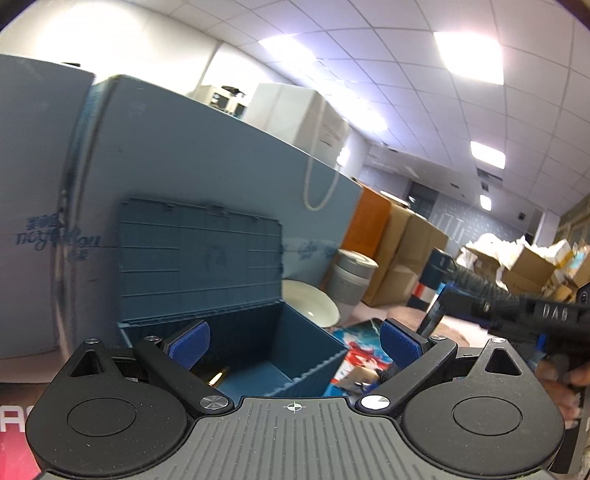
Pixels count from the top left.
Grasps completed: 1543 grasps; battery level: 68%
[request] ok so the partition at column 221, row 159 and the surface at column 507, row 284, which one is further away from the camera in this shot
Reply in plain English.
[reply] In this photo, of the partition at column 221, row 159 and the surface at column 507, row 284, the more distant one is the surface at column 507, row 284.
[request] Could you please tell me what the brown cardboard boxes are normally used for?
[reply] Packing, storing and shipping goods.
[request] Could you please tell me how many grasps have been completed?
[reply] So far, 1543 grasps have been completed.
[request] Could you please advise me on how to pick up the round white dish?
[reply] Gently, gripping it by the rim.
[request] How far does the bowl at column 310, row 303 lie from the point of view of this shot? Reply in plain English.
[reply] From the viewpoint of this photo, the bowl at column 310, row 303 is 40.0cm away.
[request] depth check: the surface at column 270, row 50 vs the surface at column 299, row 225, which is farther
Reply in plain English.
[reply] Looking at the surface at column 270, row 50 and the surface at column 299, row 225, the one further back is the surface at column 270, row 50.
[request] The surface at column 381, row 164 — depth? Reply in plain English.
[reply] The estimated depth of the surface at column 381, row 164 from the camera is 565.0cm.
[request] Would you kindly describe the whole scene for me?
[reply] A dark gripper with blue pads is in the foreground, facing an open blue container with a hinged lid. Large blue-grey panels or boxes stand behind it, with cardboard boxes and assorted items to the right. On the right edge, a hand is near another black device, and bright ceiling lights shine overhead.
